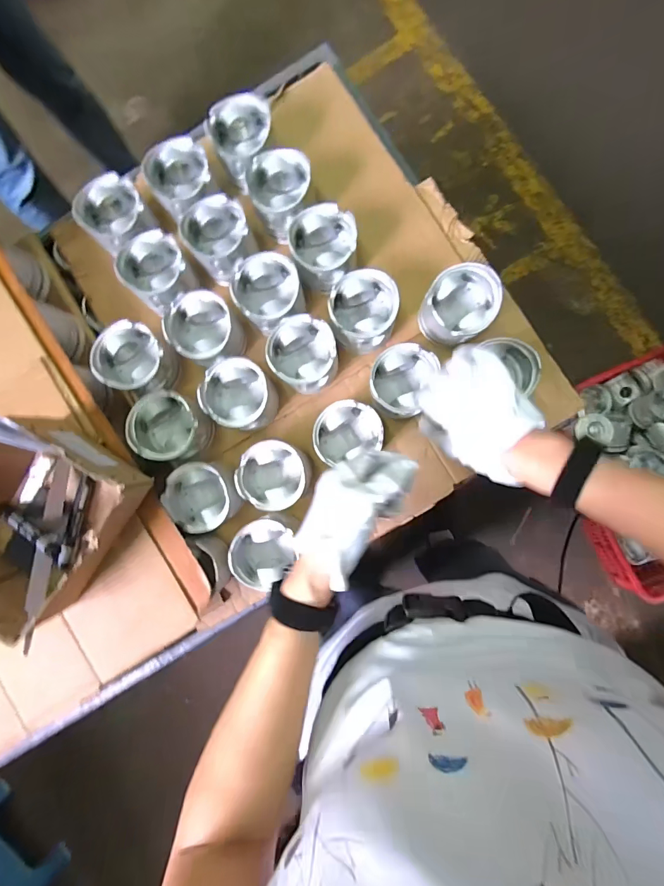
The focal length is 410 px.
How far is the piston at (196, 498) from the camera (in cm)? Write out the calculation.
Opposite edges: (176, 467), (222, 525)
True span: about 10.4 cm
Span in the image = sqrt((222 - 176)^2 + (525 - 467)^2) = 74 px
Distance from the camera = focal length * true span / span in the image = 410 * 10.4 / 74 = 57.6 cm
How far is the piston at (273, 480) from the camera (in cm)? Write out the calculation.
Opposite edges: (234, 476), (312, 476)
True span: about 11.1 cm
Span in the image = 312 - 234 = 78 px
Distance from the camera = focal length * true span / span in the image = 410 * 11.1 / 78 = 58.3 cm
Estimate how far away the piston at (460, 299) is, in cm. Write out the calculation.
Opposite edges: (460, 263), (460, 344)
True span: about 11.3 cm
Span in the image = 344 - 263 = 81 px
Distance from the camera = focal length * true span / span in the image = 410 * 11.3 / 81 = 57.2 cm
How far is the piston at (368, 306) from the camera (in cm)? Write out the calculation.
Opposite edges: (363, 268), (363, 354)
True span: about 12.3 cm
Span in the image = 354 - 268 = 86 px
Distance from the camera = focal length * true span / span in the image = 410 * 12.3 / 86 = 58.6 cm
